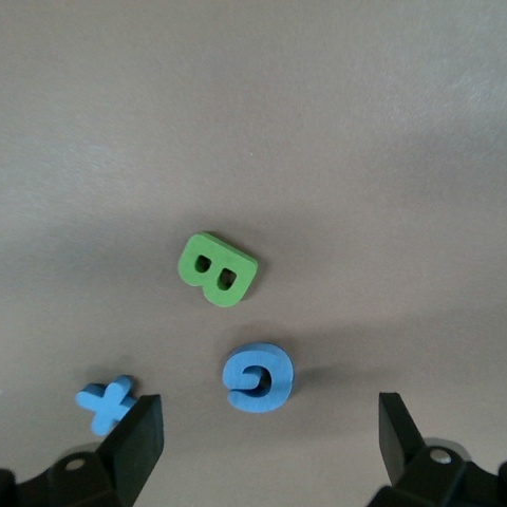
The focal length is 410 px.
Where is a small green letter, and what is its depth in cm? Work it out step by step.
Pixel: (211, 264)
Endpoints: (183, 253), (247, 288)
Size in the image = sqrt((247 - 183)**2 + (288 - 253)**2) = 73 px
True size ~ 3.1 cm
Depth = focal length * true size / size in the image = 410 * 3.1 / 73 = 17.4 cm
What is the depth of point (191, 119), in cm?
17.0
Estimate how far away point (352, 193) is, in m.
0.173
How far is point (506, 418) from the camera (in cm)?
19.1
